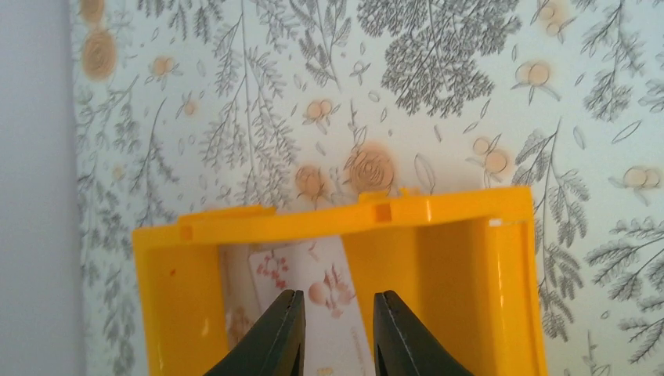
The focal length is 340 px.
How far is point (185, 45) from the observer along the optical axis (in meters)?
0.240

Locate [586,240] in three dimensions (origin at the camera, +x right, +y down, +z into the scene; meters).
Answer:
(0.125, 0.026, 0.166)

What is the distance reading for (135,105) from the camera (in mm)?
259

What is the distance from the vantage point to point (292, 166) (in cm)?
21.7

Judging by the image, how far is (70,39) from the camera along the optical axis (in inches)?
11.08

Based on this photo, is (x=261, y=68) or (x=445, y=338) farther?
(x=261, y=68)

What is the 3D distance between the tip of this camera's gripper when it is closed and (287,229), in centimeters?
4.7

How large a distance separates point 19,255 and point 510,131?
348 mm

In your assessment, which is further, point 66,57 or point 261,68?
point 66,57

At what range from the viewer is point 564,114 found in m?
0.166

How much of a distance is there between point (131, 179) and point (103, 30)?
0.397 ft

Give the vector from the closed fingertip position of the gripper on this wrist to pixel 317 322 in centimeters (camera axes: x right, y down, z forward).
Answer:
(-1.0, 3.9, 8.8)

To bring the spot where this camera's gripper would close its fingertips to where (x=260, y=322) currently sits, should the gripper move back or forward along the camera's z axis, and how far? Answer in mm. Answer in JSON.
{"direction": "back", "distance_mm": 23}

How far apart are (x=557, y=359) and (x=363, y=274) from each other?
10.8 centimetres

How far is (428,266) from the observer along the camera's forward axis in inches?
7.54

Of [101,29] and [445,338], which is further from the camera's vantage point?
[101,29]

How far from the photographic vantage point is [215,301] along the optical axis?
0.193 m

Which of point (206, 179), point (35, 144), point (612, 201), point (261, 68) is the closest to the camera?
point (612, 201)

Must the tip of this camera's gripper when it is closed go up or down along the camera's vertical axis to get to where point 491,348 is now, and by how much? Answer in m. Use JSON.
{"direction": "down", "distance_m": 0.033}

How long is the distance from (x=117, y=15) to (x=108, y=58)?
1.32 inches

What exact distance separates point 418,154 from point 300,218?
0.293ft

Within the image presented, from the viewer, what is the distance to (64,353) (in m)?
0.286

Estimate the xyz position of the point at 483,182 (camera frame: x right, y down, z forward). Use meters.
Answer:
(0.080, -0.002, 0.180)

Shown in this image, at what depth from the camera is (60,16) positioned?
27.5cm

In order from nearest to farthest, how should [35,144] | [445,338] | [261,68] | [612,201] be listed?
1. [612,201]
2. [445,338]
3. [261,68]
4. [35,144]

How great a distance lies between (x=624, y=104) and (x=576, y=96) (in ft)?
0.065

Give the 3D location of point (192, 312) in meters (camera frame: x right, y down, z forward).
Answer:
(-0.075, 0.067, 0.180)
